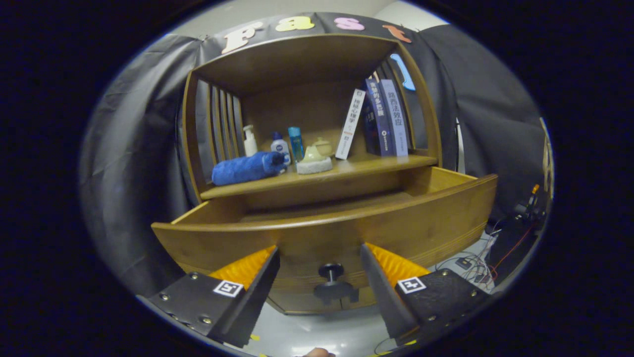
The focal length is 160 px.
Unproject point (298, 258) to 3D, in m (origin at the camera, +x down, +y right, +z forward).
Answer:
(0.085, -0.023, 0.147)

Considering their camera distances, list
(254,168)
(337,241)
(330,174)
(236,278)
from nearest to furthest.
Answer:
1. (236,278)
2. (337,241)
3. (330,174)
4. (254,168)

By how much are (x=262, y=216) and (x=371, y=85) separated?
1.751 feet

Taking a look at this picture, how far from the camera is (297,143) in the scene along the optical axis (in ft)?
1.762

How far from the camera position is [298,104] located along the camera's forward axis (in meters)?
0.574

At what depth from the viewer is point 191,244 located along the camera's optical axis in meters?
0.147

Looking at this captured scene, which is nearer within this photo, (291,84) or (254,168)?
(254,168)

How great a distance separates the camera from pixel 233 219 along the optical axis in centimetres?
37.0

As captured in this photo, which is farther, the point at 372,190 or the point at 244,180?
the point at 372,190

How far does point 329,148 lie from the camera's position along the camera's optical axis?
1.718 ft

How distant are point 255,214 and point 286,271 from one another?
0.328 meters

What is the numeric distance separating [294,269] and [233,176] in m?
0.284

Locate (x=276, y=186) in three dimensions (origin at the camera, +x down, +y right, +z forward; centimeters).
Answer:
(0.2, -8.3, 29.1)

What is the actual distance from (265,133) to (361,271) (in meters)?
0.632

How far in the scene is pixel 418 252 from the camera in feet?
0.495

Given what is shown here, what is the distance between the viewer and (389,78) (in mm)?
354

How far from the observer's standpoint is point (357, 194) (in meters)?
0.458

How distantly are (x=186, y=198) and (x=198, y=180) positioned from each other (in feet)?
1.549

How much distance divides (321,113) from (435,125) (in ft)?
1.459

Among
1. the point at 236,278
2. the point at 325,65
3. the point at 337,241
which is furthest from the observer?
the point at 325,65

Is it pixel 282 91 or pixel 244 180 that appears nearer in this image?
pixel 244 180

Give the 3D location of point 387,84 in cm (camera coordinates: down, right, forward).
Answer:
(-31.8, 18.1, 33.7)

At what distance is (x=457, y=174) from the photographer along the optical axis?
206 mm
